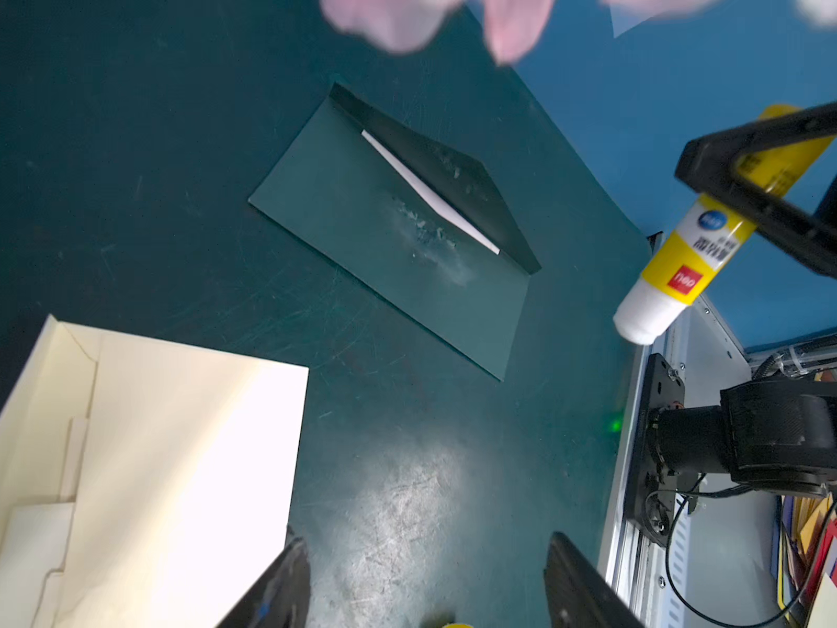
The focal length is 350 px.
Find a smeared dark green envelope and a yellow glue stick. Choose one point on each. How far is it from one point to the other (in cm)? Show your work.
Smeared dark green envelope: at (332, 192), depth ≈ 24.4 cm
Yellow glue stick: at (713, 232), depth ≈ 14.9 cm
Gap in the image plane ≈ 19.5 cm
Depth gap = 24.4 − 14.9 = 9.5 cm
Straight-line distance = √(gap in the image plane² + depth gap²) = √(19.5² + 9.5²) = 21.7 cm
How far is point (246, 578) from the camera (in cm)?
17.2
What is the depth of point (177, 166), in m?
0.196
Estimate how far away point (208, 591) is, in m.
0.163
